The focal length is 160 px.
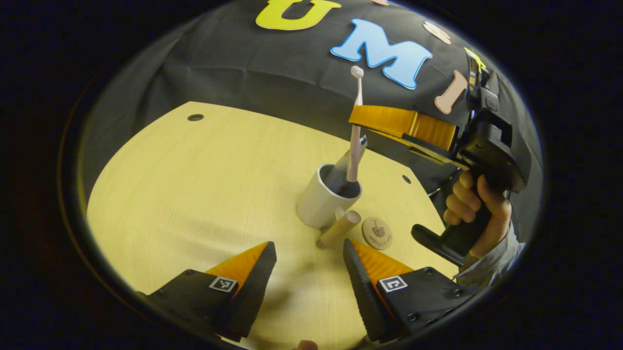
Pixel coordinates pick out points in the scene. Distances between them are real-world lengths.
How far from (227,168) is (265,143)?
0.140 m

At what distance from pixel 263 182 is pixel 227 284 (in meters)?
0.251

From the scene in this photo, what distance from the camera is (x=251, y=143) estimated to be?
0.372 metres

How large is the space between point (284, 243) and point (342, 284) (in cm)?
12.9

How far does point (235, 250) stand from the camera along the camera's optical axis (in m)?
0.185

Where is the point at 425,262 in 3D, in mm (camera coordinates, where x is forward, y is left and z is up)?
(280, -316, -261)

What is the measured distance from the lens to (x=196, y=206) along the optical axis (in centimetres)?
20.7

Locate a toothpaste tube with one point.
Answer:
[340,167]

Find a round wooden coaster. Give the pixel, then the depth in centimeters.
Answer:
[377, 233], 30.4 centimeters

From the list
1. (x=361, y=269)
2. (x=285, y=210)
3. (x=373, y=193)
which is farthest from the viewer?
(x=373, y=193)

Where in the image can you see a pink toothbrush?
(355,141)

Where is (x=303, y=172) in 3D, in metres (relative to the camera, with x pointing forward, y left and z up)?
(0.358, 0.016, 0.016)

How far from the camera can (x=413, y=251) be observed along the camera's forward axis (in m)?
0.299

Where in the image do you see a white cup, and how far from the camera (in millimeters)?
(319,204), 226 millimeters

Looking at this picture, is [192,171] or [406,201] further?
[406,201]

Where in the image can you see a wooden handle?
[338, 229]

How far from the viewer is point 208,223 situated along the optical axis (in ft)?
0.645

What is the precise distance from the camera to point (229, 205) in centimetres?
23.5

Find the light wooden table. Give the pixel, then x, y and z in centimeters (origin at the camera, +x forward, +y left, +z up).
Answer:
[194, 194], at (22.0, 20.7, -3.2)

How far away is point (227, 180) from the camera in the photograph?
26.9 cm

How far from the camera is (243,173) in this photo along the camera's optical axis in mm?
297

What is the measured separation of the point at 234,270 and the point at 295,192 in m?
0.232
